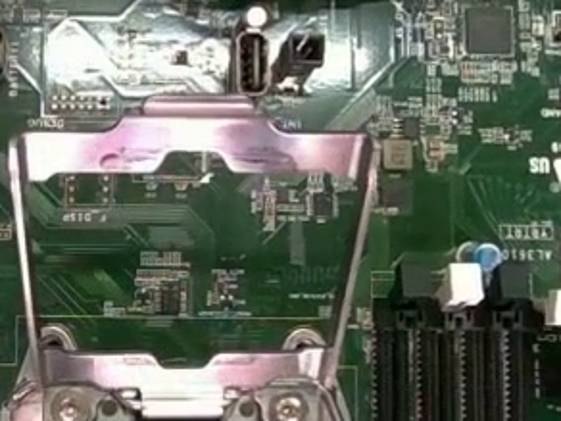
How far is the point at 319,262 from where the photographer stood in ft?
0.575

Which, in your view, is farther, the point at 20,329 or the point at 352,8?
the point at 352,8

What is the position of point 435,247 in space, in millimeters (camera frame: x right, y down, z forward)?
(34, 8, 181)

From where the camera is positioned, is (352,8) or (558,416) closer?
(558,416)

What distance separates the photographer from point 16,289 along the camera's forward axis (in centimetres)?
16.1

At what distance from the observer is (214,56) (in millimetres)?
176

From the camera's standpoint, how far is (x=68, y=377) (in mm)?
156

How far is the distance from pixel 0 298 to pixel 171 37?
0.232ft

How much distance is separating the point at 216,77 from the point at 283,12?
0.073ft

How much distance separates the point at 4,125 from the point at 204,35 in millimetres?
50

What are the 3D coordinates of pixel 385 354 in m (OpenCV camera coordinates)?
(0.023, 0.032, 0.173)

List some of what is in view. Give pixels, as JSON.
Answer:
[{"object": "cover", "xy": [100, 135]}]

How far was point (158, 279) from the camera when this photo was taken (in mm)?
168

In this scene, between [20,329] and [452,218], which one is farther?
[452,218]

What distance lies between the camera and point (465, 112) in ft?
0.611

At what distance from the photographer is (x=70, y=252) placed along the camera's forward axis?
0.164 m

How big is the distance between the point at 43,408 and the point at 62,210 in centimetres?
4.3

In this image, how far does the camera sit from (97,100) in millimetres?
170
